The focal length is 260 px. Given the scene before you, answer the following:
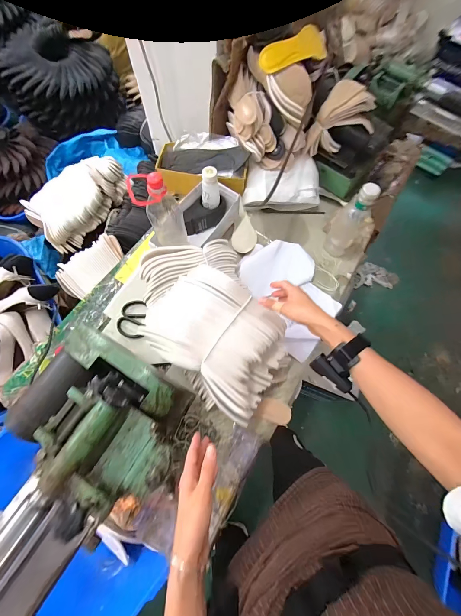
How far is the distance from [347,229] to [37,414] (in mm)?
797

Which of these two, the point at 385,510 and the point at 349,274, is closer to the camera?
the point at 349,274

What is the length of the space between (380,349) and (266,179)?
1.157 m

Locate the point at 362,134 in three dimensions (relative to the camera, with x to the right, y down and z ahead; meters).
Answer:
(0.381, -0.501, 0.758)

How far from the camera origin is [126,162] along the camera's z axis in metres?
1.163

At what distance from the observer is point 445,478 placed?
0.298 metres

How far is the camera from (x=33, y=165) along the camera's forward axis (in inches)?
57.25

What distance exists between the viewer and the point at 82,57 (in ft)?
4.909

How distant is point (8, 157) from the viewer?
1.390m

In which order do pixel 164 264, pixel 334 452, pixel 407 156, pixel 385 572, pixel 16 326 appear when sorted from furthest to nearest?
pixel 334 452 > pixel 407 156 > pixel 16 326 > pixel 164 264 > pixel 385 572

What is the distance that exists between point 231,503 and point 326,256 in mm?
695

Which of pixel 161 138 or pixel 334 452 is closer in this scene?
pixel 161 138

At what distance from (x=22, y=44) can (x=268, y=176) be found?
1.685 meters

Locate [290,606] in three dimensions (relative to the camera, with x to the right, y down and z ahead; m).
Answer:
(0.078, 0.387, 0.340)

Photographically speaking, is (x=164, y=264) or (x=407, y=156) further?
(x=407, y=156)

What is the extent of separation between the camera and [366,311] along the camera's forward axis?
1.517 meters

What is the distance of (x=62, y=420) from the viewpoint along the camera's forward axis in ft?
1.362

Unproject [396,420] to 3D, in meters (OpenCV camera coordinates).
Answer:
(0.216, 0.147, 0.342)

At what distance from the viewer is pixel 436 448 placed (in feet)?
0.998

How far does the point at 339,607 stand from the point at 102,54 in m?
2.412

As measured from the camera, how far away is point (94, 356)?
456 millimetres

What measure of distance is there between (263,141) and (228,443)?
2.689ft

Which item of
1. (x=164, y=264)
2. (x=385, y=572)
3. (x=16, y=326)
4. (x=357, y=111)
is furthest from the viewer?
(x=16, y=326)
